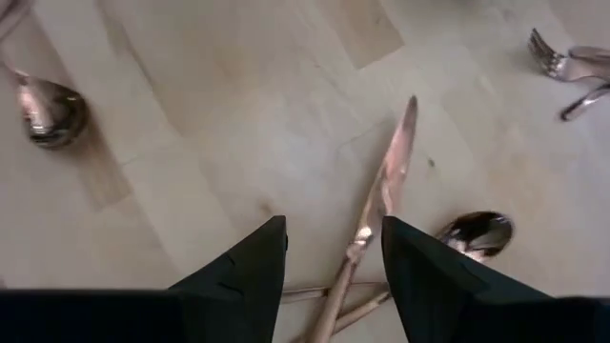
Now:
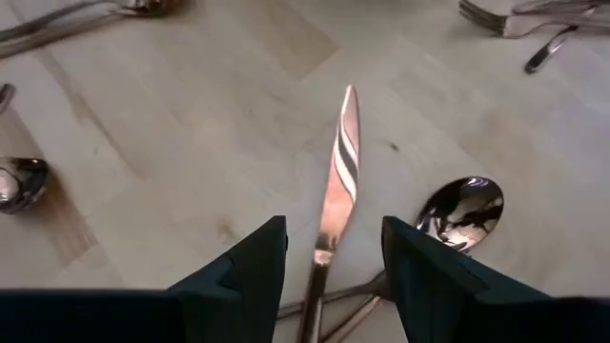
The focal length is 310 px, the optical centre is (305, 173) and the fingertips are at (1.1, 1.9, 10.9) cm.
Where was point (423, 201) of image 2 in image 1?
[447, 220]
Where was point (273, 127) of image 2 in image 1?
[324, 114]
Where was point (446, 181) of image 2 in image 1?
[472, 209]
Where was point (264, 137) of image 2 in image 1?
[313, 123]
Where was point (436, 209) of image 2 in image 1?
[458, 231]
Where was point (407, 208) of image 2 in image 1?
[429, 221]
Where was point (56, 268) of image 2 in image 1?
[88, 211]
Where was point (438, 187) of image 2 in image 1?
[464, 212]
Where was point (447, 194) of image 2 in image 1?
[474, 224]
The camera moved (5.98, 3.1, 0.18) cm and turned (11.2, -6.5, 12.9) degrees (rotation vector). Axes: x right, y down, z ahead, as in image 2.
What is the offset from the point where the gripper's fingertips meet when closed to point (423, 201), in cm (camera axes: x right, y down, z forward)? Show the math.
Same point in image 1: (447, 220)
Lens distortion: small
With the camera's turn undone = (447, 220) rotated by (-11.2, 6.5, -12.9) degrees = (514, 248)
Shift in x = 514 - 423 = 91 px
Pixels from centre = 514 - 305 = 209 px
Depth = (focal length * move right - pixels from centre * move ahead) / shift = (310 * 5.98 - 209 * 0.18) / 91 = (1853.8 - 37.62) / 91 = 1816.18 / 91 = 20.0 cm
Right of the camera = (x - centre x) * depth / focal length = (423 - 305) * 20.0 / 310 = 7.6 cm
Down from the camera = (y - centre y) * depth / focal length = (201 - 173) * 20.0 / 310 = 1.8 cm
Offset = (right, down, depth) - fingertips = (7.6, 1.8, 20.0) - (1.1, 1.9, 10.9) = (6.5, -0.1, 9.1) cm
Between the fingers? no
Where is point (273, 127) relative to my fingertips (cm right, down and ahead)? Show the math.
Same point in image 1: (324, 114)
Lens distortion: small
With the camera's turn undone = (324, 114) rotated by (-11.2, 6.5, -12.9) degrees = (352, 168)
Shift in x = 352 - 273 = 79 px
Pixels from centre = 352 - 305 = 47 px
Depth = (focal length * move right - pixels from centre * move ahead) / shift = (310 * 5.98 - 47 * 0.18) / 79 = (1853.8 - 8.46) / 79 = 1845.34 / 79 = 23.4 cm
Right of the camera = (x - centre x) * depth / focal length = (273 - 305) * 23.4 / 310 = -2.4 cm
Down from the camera = (y - centre y) * depth / focal length = (127 - 173) * 23.4 / 310 = -3.5 cm
Offset = (right, down, depth) - fingertips = (-2.4, -3.5, 23.4) - (1.1, 1.9, 10.9) = (-3.5, -5.4, 12.5) cm
Between the fingers? no
